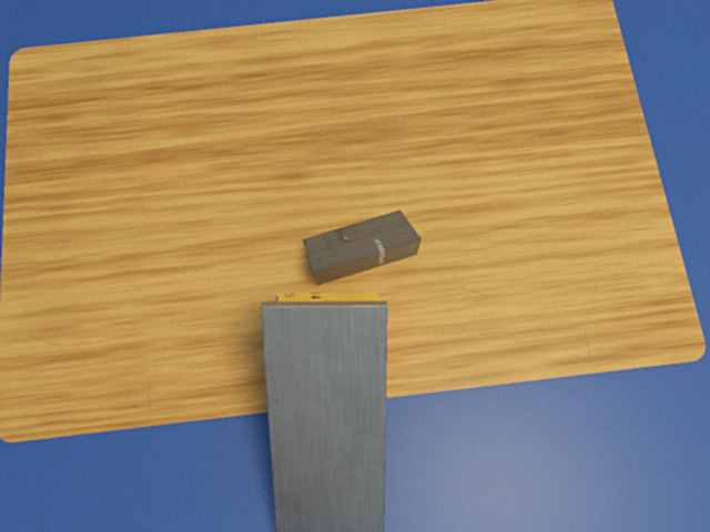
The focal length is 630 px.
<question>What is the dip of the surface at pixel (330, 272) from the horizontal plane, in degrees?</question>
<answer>88°.</answer>
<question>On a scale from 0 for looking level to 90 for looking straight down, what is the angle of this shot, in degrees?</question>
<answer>74°.</answer>
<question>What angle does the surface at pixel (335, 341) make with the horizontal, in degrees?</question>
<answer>38°.</answer>
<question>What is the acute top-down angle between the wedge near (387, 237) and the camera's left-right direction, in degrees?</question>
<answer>18°.</answer>
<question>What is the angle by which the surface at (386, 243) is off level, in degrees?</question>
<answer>43°.</answer>
